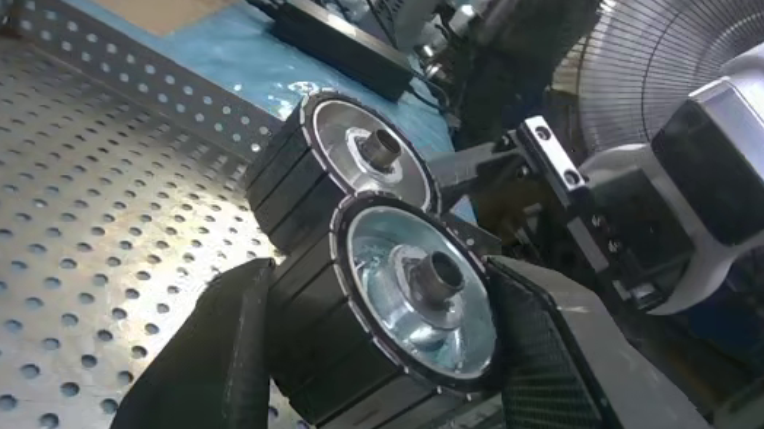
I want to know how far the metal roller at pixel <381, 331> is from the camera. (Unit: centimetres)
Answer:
8.3 cm, roughly.
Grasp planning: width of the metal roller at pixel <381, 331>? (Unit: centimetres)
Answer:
The metal roller at pixel <381, 331>: about 4.3 cm.
